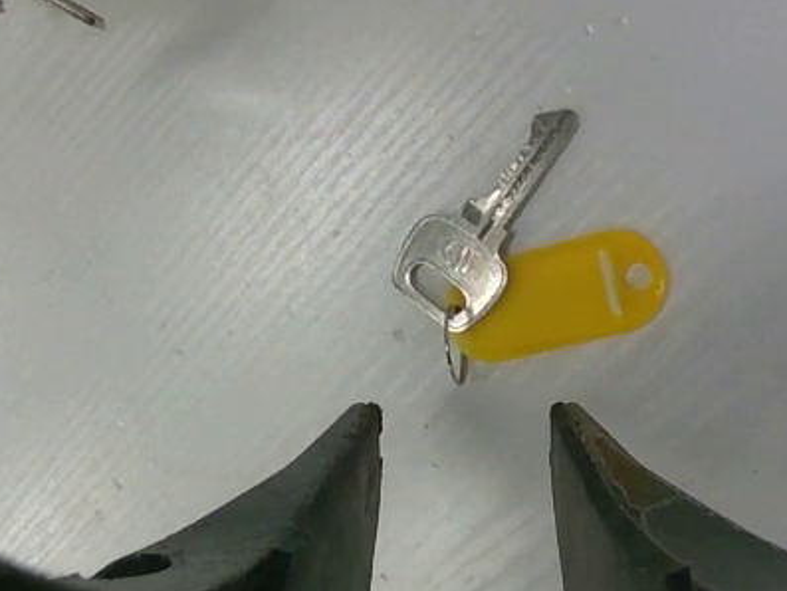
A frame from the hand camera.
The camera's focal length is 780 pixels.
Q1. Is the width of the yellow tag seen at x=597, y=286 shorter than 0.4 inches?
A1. no

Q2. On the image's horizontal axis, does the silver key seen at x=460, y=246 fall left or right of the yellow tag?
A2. left

